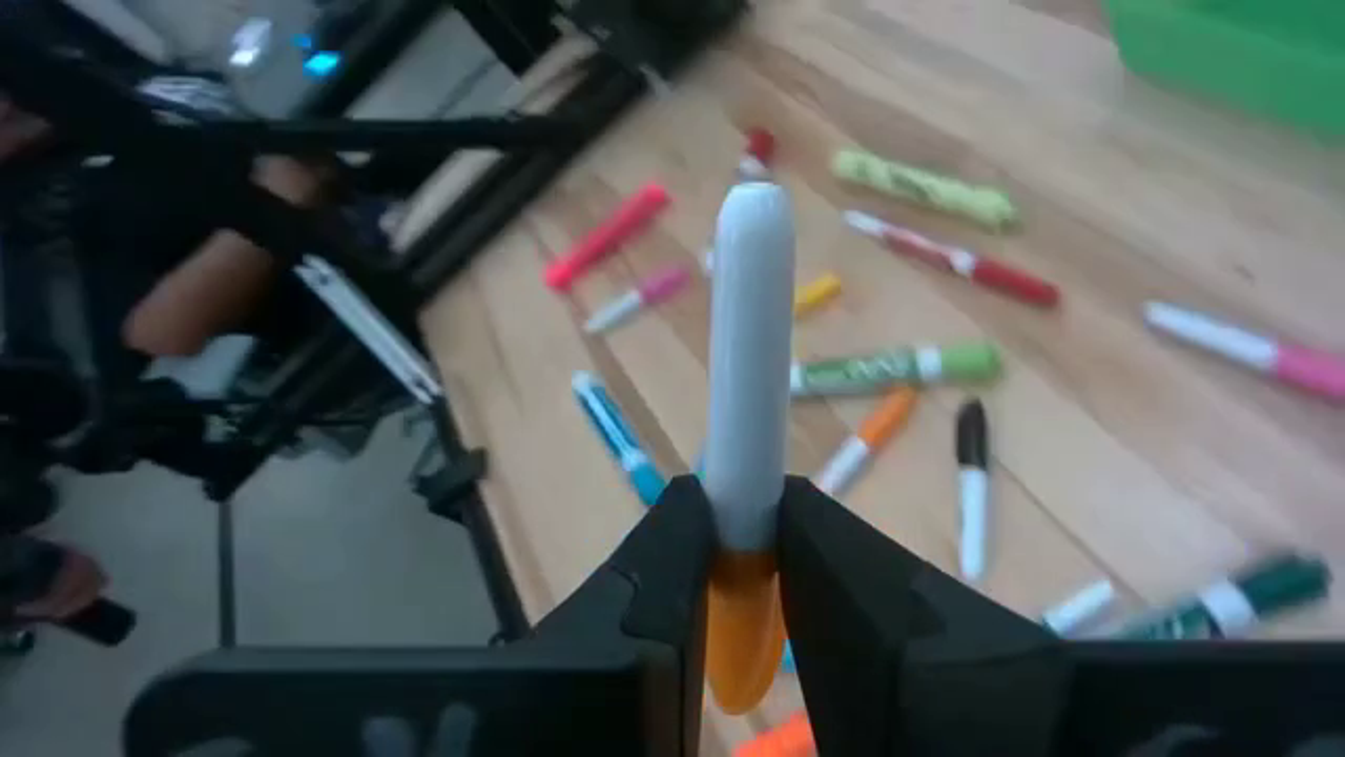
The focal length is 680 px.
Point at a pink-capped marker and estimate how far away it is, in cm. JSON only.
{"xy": [669, 280], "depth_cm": 48.6}
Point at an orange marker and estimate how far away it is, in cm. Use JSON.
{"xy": [890, 417], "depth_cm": 36.0}
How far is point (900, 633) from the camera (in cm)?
6.1
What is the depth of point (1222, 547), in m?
0.272
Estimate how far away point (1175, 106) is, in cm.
35.8
